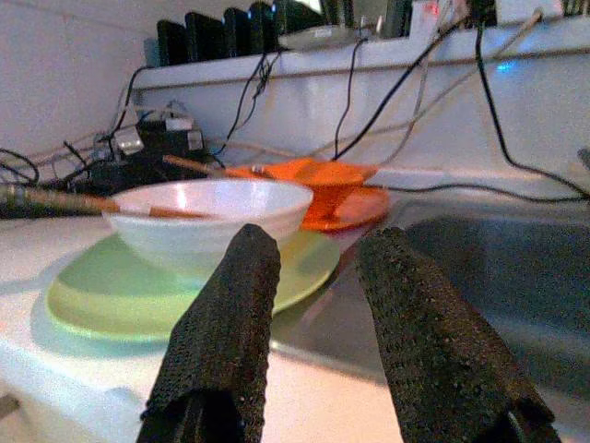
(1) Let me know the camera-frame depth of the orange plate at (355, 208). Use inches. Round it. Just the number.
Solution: 18
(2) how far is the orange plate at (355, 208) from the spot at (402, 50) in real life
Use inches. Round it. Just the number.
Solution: 10
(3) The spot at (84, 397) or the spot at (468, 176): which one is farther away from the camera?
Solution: spot at (468, 176)
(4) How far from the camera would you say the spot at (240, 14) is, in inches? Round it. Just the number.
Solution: 30
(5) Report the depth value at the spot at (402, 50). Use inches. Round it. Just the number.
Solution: 22
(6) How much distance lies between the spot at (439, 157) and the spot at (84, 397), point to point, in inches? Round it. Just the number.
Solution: 21
